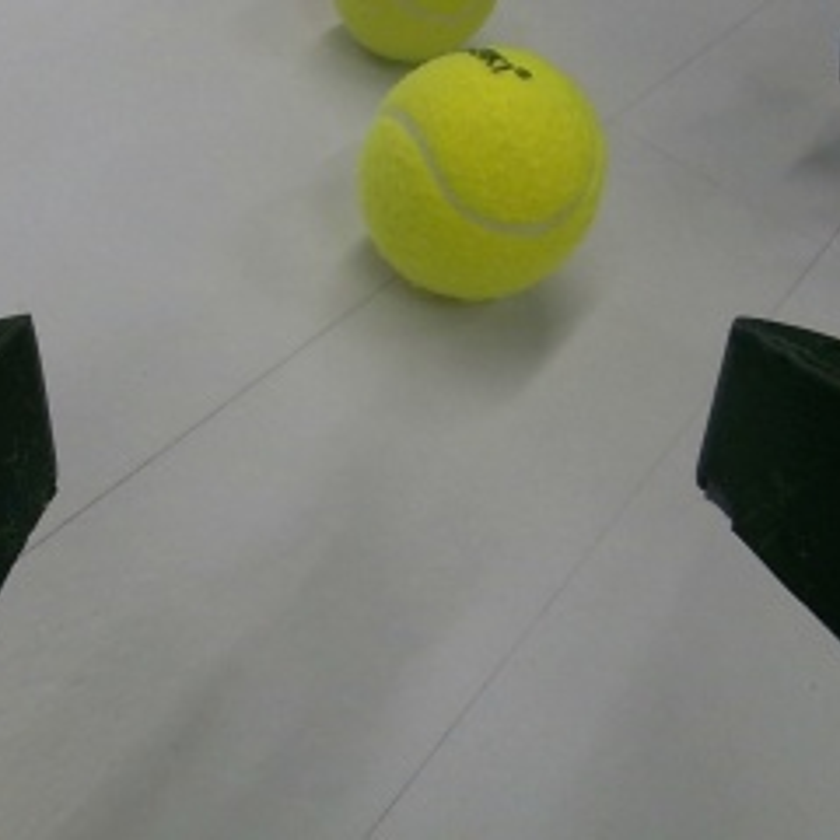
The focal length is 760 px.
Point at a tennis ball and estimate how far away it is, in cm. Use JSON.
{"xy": [484, 148], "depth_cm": 17.9}
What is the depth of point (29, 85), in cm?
26.6
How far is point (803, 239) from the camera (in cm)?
27.1
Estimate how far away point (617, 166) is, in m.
0.281
